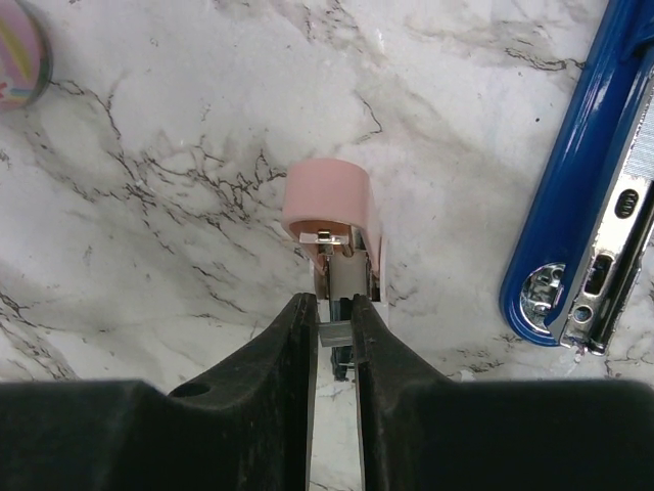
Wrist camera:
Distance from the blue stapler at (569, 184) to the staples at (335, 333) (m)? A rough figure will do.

0.10 meters

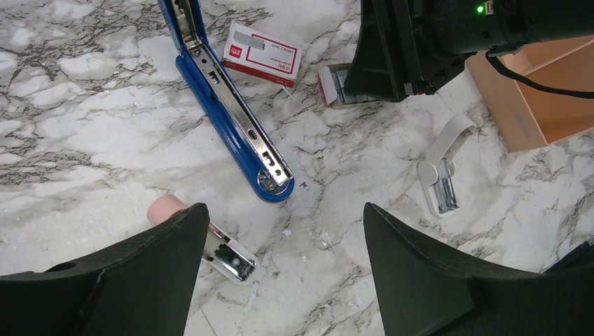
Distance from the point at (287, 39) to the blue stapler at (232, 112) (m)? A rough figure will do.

0.11 meters

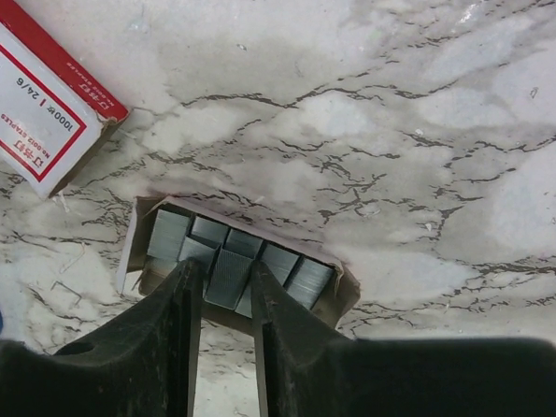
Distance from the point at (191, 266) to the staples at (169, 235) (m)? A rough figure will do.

0.02 meters

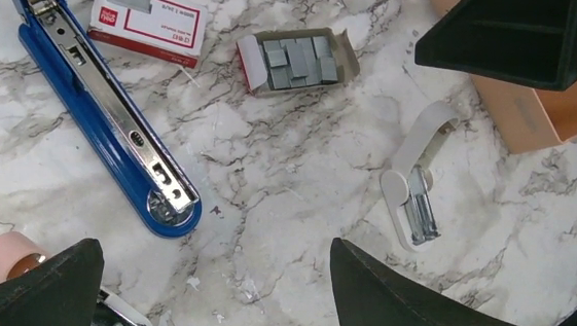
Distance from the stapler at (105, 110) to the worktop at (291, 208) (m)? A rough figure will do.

0.14 meters

